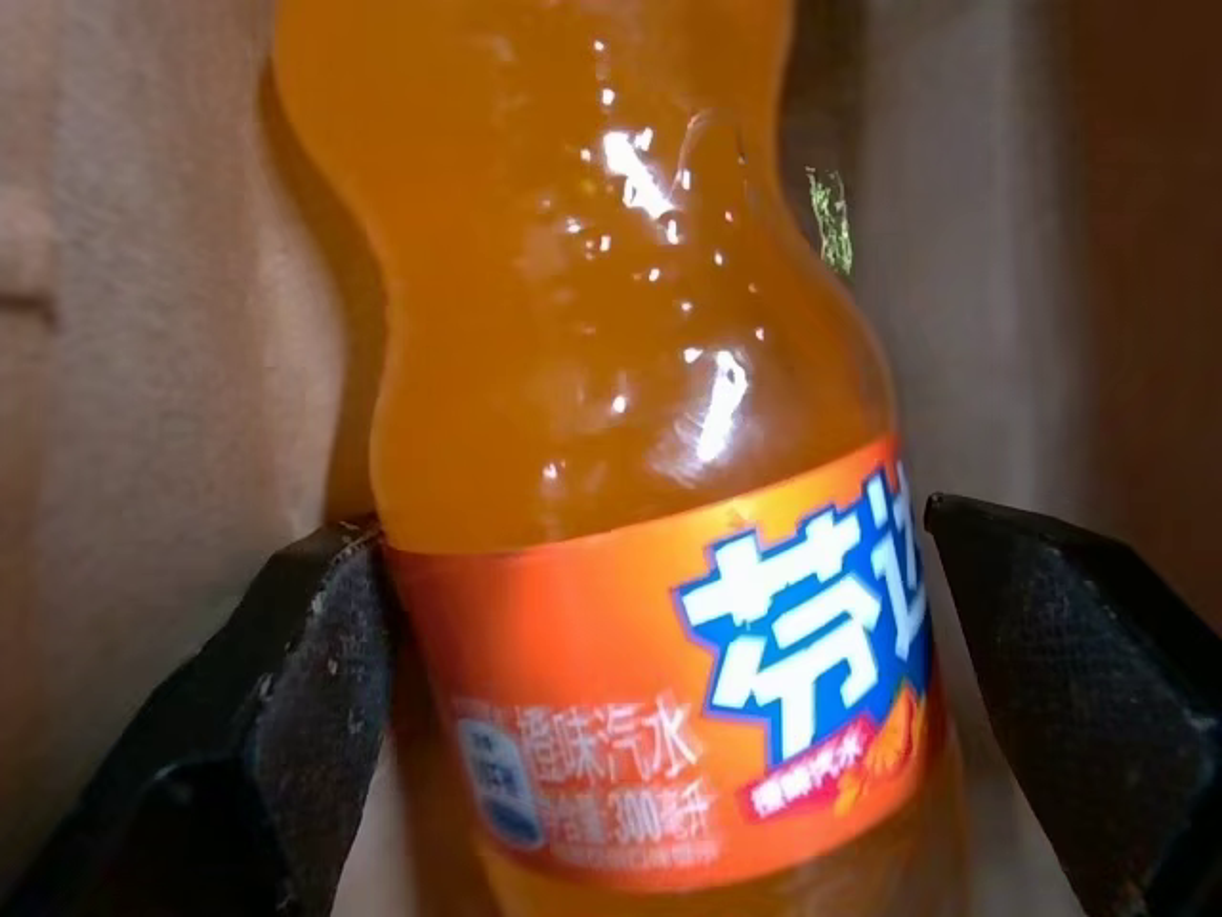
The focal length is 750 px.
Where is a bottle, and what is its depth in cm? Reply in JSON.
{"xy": [642, 491], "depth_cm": 7.0}
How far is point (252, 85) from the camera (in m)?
0.08
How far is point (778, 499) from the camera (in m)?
0.07
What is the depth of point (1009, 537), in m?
0.08
